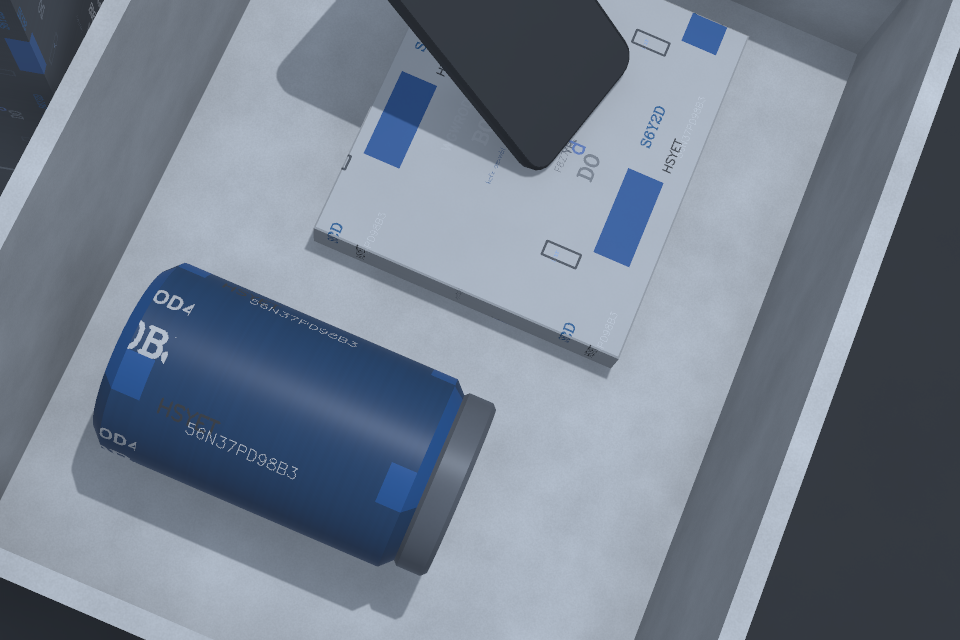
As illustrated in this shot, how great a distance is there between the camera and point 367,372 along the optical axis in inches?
25.35

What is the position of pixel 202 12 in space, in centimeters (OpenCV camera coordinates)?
(-12.0, -13.3, 68.4)

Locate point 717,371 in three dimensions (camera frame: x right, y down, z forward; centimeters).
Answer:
(11.1, 2.4, 74.0)

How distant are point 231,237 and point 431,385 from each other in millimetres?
142

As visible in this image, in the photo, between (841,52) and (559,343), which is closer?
(559,343)

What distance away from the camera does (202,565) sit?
697 millimetres

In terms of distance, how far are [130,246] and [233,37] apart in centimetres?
11.4

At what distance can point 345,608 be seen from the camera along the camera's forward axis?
2.292 feet

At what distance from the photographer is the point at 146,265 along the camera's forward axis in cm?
72.6

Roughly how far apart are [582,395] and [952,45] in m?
0.231

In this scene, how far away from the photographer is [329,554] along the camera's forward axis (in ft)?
2.308

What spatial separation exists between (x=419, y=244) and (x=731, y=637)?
252 mm

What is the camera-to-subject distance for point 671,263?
0.750 meters

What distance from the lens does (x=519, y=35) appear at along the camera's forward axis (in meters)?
0.696

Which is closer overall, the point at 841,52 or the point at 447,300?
the point at 447,300

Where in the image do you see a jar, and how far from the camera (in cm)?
(290, 418), 63.0 cm

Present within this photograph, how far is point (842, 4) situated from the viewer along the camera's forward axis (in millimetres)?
747
